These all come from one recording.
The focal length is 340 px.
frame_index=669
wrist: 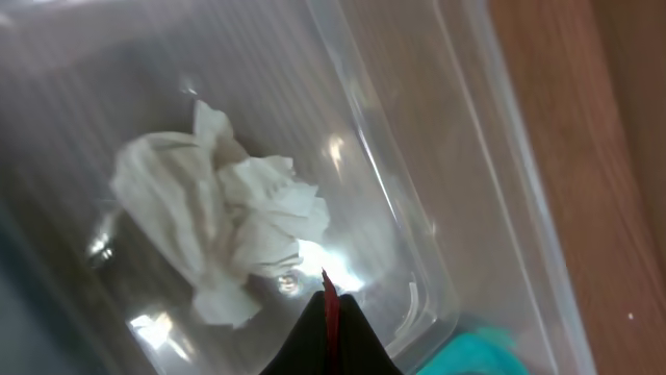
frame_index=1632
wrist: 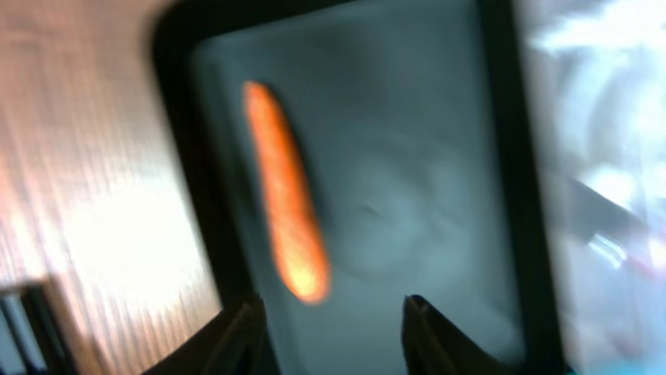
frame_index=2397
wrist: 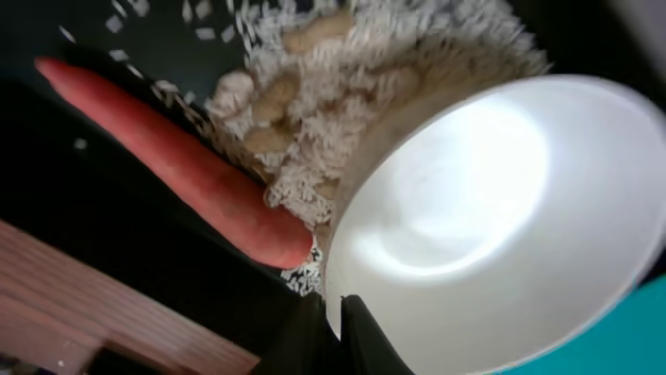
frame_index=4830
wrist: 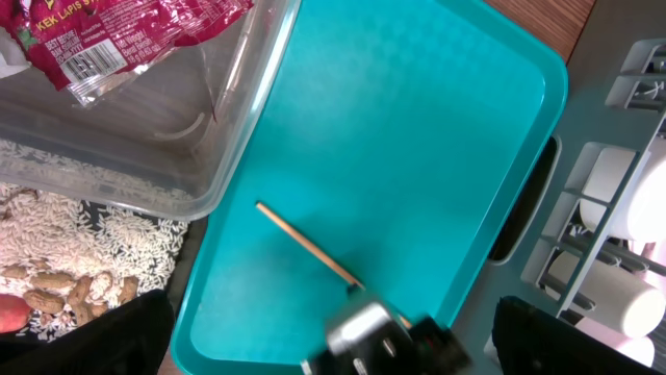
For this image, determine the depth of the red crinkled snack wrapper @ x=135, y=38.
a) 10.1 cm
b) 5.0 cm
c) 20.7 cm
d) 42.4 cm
c)
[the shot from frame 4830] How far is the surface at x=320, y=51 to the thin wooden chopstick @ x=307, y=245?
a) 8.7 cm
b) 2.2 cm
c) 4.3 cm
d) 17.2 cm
d)
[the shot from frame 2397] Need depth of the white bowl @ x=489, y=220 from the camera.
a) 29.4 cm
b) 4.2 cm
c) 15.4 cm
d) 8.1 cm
c)
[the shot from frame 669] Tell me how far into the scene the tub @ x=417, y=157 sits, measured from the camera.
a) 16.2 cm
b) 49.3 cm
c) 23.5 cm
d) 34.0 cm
c)
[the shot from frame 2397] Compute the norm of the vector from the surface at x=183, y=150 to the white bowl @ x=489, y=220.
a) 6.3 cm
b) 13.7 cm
b)
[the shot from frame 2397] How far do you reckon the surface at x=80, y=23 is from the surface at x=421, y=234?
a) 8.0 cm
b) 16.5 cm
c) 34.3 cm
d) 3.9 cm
b)
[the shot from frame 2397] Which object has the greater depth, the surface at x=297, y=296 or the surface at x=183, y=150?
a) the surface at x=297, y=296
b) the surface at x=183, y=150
a)
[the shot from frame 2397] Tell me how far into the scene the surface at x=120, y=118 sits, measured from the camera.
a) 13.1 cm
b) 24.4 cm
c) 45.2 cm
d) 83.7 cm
a)
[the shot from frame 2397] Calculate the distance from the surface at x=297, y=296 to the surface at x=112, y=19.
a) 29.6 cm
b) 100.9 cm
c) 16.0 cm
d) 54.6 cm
c)
